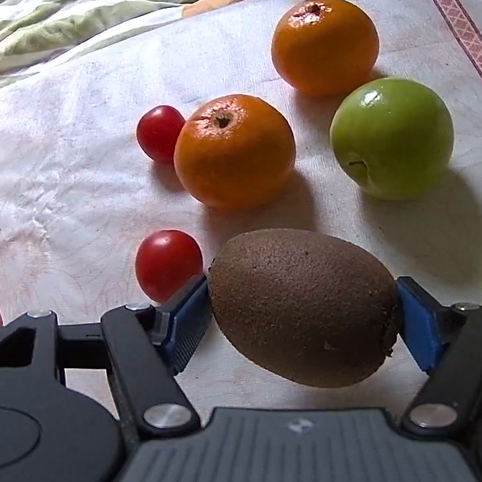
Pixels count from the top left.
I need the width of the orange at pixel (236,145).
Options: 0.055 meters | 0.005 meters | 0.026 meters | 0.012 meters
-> 0.055 meters
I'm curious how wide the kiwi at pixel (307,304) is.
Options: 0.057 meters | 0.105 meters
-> 0.057 meters
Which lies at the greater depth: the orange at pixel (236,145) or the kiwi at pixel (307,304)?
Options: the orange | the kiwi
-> the orange
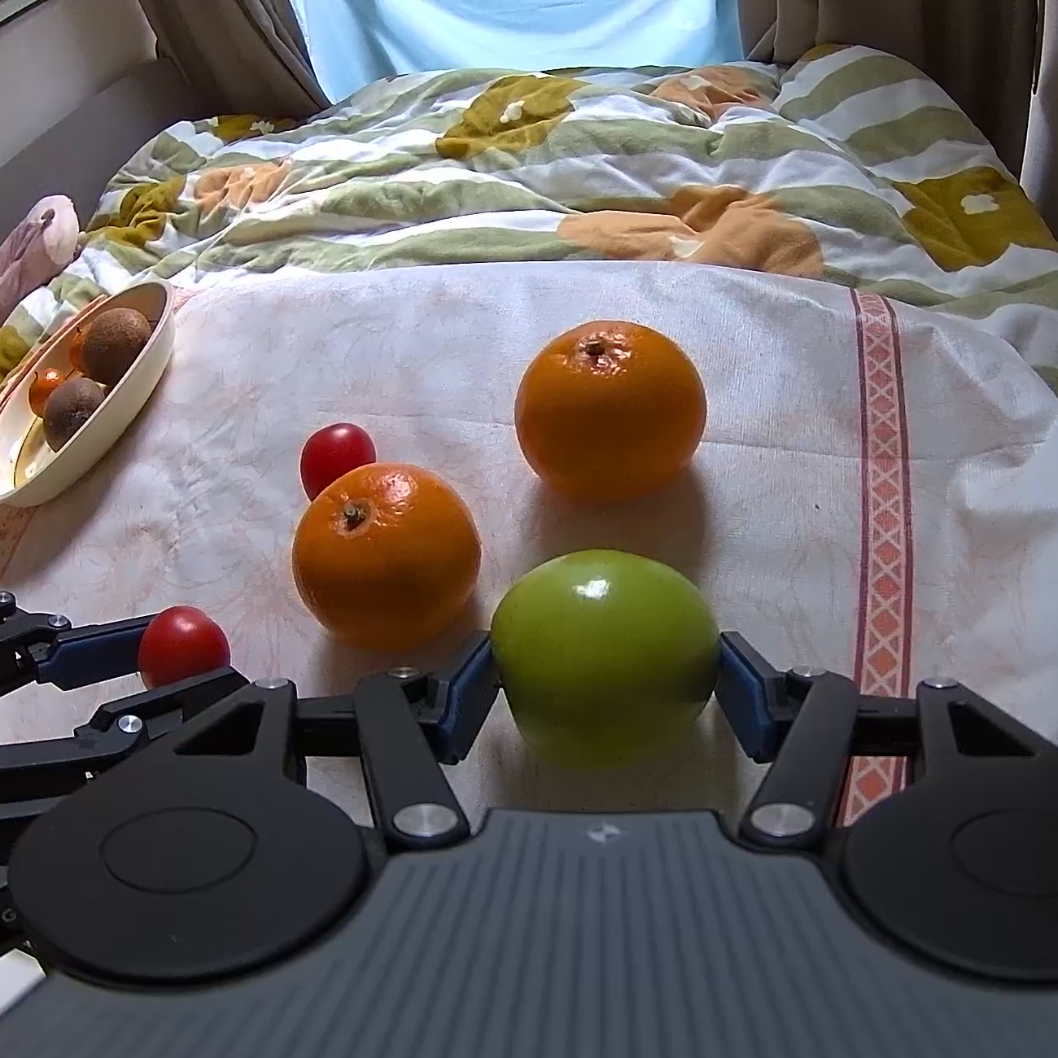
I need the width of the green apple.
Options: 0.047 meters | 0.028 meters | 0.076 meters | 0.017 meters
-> 0.047 meters
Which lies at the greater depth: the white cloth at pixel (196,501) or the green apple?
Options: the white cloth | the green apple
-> the white cloth
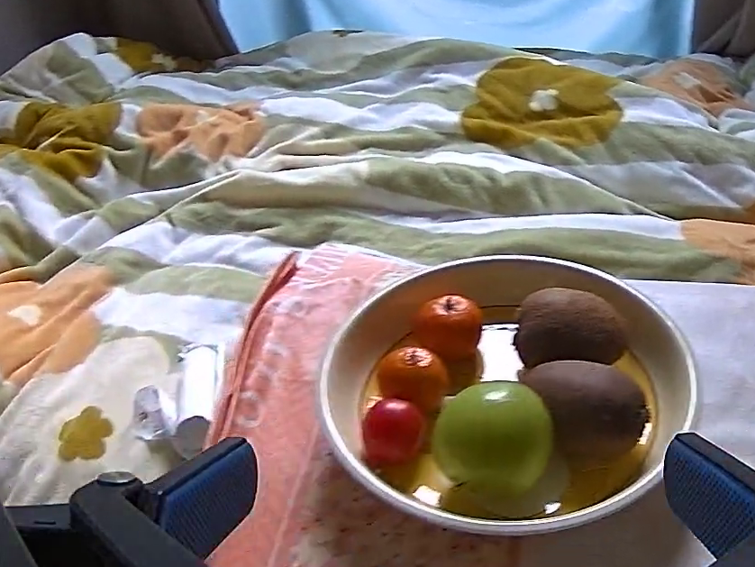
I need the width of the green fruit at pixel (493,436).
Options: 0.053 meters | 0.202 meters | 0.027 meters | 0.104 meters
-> 0.053 meters
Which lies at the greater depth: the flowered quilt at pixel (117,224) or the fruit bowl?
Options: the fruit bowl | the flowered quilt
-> the flowered quilt
